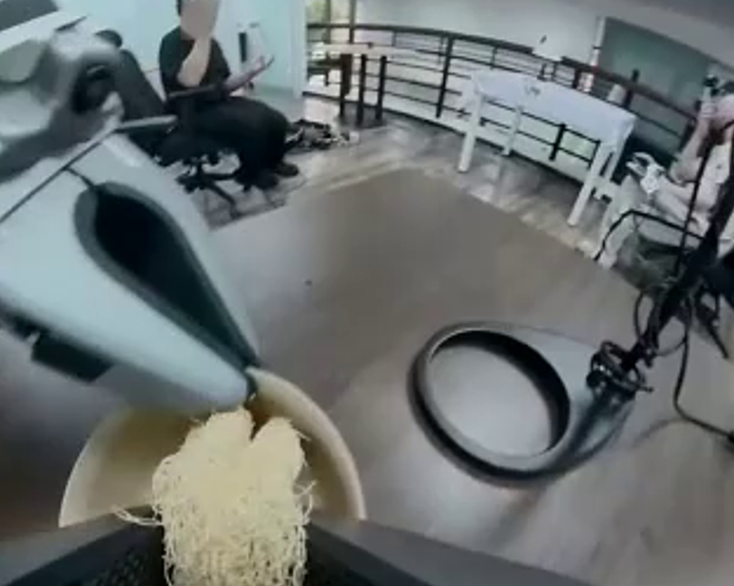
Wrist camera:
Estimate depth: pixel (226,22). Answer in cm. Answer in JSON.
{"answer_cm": 332.6}

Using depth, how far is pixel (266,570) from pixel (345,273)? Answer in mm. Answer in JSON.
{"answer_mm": 329}

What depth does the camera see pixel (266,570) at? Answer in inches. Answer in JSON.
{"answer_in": 2.9}

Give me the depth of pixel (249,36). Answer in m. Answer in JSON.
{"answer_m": 3.621}

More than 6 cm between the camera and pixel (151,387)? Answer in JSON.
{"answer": true}

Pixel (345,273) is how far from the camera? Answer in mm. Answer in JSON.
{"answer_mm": 388}

